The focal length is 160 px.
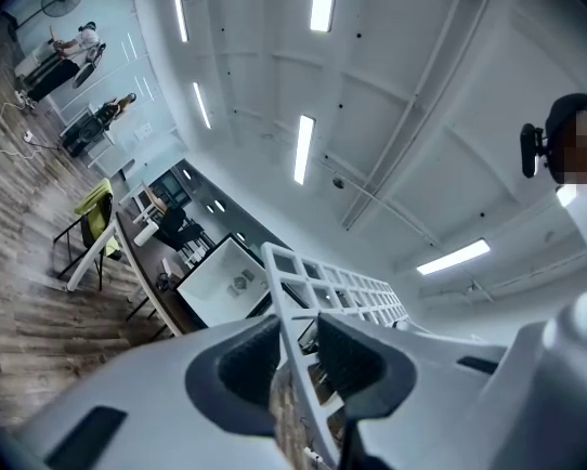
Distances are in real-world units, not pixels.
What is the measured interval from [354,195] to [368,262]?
1.58 meters

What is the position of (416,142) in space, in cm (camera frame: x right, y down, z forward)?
(145.8, -111.6, 150.0)

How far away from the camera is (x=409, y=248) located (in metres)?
2.82

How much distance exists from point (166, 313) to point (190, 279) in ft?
0.77

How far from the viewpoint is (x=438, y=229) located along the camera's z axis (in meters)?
2.15

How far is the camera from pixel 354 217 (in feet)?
10.93

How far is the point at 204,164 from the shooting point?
4.68 m

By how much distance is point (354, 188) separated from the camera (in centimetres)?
298.4

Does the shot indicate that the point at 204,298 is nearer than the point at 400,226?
Yes

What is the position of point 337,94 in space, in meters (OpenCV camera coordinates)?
(0.643, -2.143, 1.976)

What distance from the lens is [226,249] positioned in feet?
3.10

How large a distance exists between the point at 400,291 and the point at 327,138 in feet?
12.02

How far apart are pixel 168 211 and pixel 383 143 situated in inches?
149.43

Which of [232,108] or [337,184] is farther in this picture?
[232,108]

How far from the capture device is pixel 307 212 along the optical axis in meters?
3.97

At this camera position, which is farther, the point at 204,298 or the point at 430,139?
the point at 430,139

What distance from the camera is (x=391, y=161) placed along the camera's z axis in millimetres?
2082
